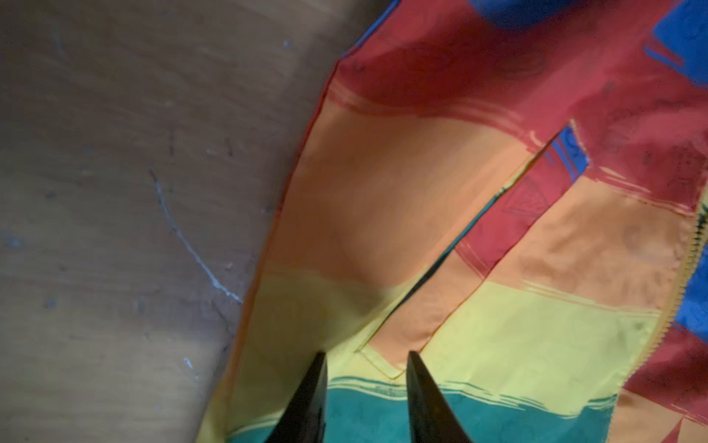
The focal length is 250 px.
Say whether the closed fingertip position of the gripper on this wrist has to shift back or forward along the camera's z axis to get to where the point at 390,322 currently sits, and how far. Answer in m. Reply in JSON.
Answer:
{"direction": "forward", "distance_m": 0.019}

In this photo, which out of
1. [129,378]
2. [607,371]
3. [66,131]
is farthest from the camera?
[607,371]

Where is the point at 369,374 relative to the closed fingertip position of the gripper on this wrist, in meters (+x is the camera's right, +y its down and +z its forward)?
(0.006, 0.017, 0.021)

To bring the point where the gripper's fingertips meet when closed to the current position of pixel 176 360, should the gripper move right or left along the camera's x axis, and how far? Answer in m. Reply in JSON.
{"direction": "left", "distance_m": 0.074}

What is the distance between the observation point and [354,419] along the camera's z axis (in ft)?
0.382

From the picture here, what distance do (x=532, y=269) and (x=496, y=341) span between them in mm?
38

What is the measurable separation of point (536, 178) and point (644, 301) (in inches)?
4.20

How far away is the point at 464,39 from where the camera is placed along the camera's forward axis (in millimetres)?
85

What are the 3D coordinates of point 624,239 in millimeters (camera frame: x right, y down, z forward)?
(133, 9, 123)

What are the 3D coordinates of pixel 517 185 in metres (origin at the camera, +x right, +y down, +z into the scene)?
(0.068, -0.014, 0.104)

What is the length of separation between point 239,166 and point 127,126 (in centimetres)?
3.5

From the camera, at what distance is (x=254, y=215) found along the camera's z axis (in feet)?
0.313

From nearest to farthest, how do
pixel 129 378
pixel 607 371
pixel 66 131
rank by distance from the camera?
pixel 66 131 → pixel 129 378 → pixel 607 371

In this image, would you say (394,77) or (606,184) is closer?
(394,77)

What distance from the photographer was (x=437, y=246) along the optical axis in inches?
3.65

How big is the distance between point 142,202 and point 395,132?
9.1 centimetres

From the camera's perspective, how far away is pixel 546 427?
141 mm

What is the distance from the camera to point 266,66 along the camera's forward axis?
3.34 inches

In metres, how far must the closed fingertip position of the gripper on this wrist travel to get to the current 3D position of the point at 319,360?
0.017

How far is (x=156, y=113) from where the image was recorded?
0.267 ft

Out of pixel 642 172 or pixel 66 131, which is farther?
pixel 642 172

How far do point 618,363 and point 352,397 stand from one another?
0.155 m

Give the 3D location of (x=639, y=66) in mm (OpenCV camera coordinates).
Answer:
(110, -57, 96)

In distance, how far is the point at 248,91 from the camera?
8.6 cm

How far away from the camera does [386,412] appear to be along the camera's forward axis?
0.394 ft

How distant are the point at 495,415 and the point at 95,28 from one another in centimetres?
22.4

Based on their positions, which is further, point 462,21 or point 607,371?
point 607,371
